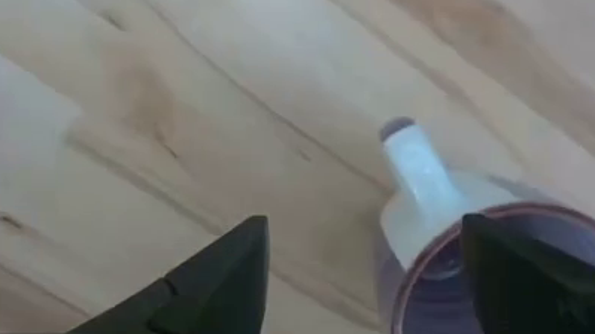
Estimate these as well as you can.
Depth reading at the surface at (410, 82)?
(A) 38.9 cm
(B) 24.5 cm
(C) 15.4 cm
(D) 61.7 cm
B
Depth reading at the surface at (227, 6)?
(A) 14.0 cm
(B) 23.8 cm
B
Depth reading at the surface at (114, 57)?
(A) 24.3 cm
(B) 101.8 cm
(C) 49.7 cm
A
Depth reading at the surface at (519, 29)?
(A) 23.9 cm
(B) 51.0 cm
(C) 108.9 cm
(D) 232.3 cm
A
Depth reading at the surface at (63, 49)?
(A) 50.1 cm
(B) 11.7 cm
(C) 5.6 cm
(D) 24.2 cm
D
